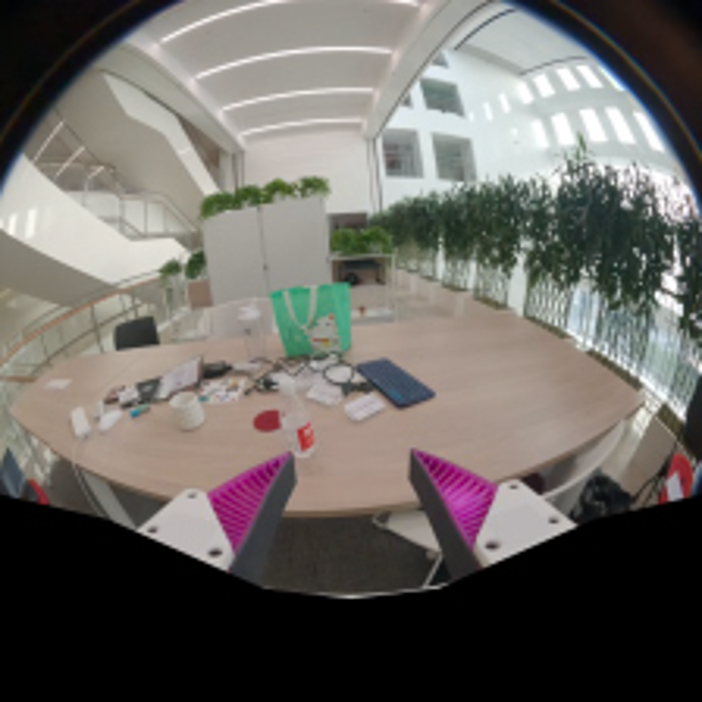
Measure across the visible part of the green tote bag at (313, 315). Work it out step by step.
Physical span ≈ 23.1 cm
Endpoints: (309, 285), (318, 350)
Span in pixels = √((318 − 309)² + (350 − 285)²) = 66 px
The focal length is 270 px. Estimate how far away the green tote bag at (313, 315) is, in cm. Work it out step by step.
Depth = focal length × physical span ÷ span in pixels = 270 × 23.1 ÷ 66 = 94.5 cm
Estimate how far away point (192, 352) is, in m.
1.14
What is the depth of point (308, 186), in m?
2.85
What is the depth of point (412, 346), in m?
1.04
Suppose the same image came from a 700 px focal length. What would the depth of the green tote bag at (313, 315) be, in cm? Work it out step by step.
Depth = focal length × physical span ÷ span in pixels = 700 × 23.1 ÷ 66 = 245.0 cm
